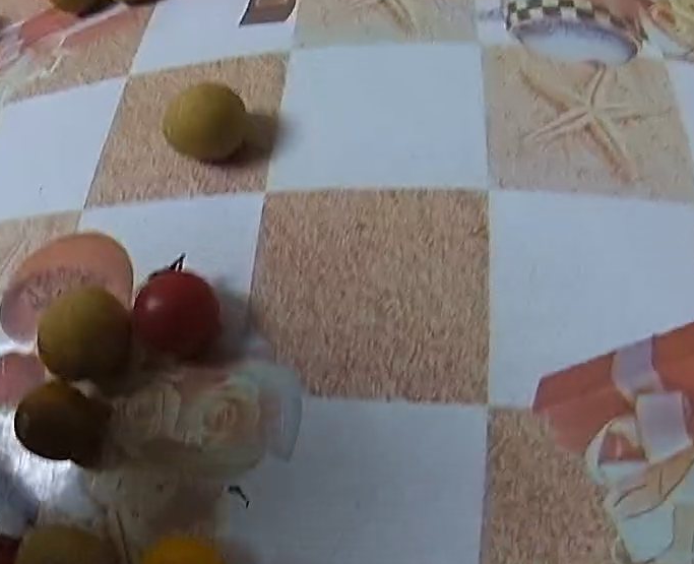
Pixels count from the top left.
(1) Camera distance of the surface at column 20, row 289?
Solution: That's 8 in.
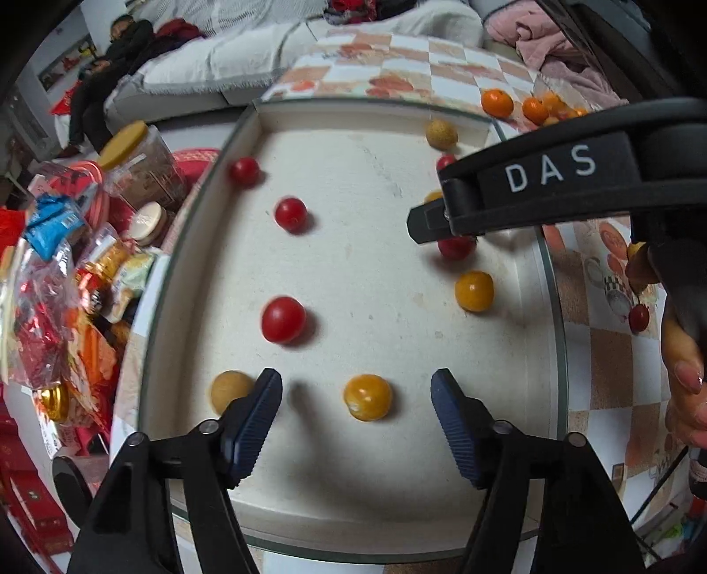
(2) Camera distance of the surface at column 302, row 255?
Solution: That's 6 in.
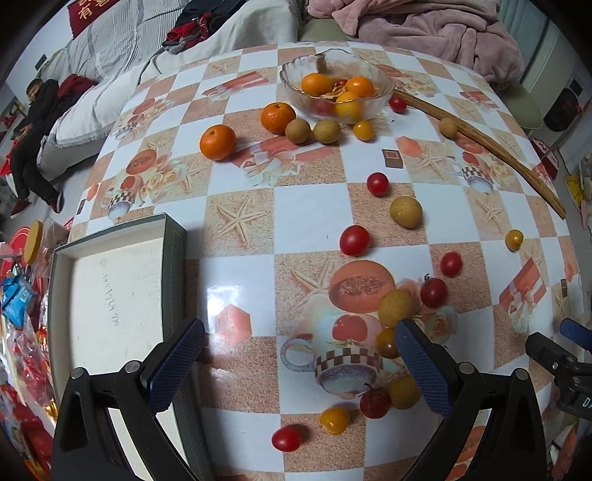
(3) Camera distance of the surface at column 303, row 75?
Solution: That's 9 in.
